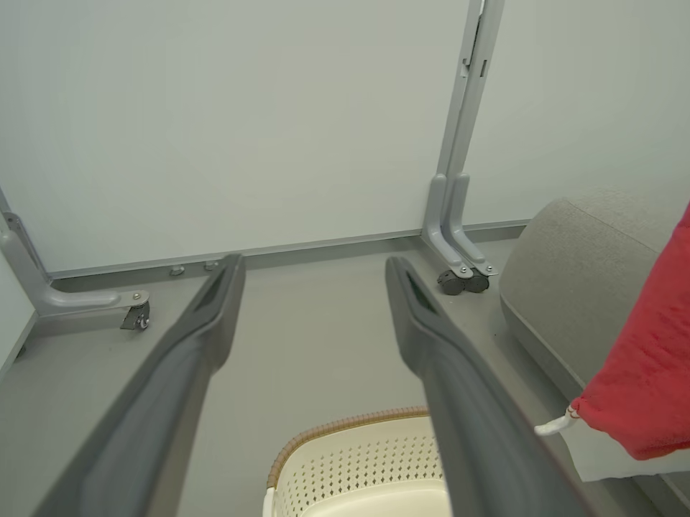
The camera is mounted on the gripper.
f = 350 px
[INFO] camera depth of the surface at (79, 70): 54.0 centimeters
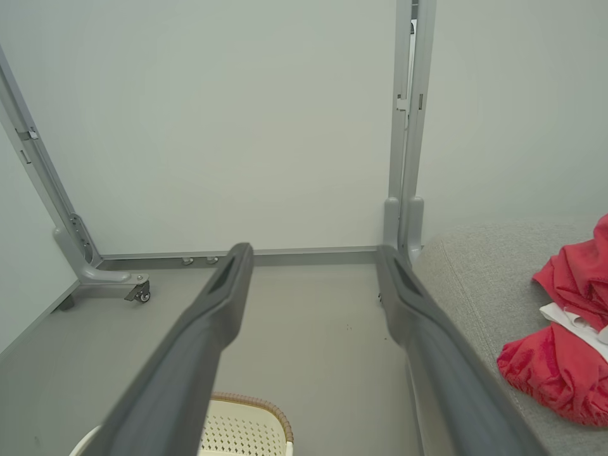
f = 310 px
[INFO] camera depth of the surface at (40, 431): 61.0 centimeters
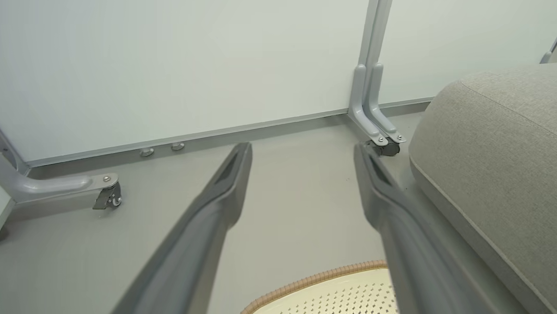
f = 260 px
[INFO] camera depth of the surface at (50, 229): 61.4 centimeters
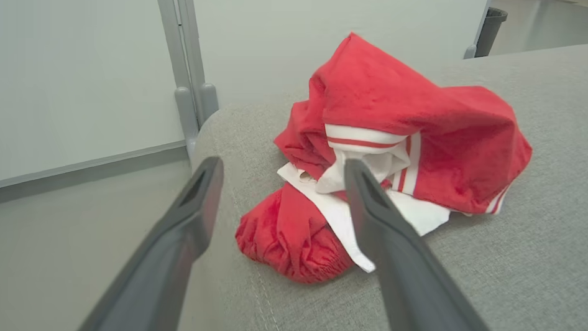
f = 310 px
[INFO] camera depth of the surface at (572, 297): 22.1 centimeters
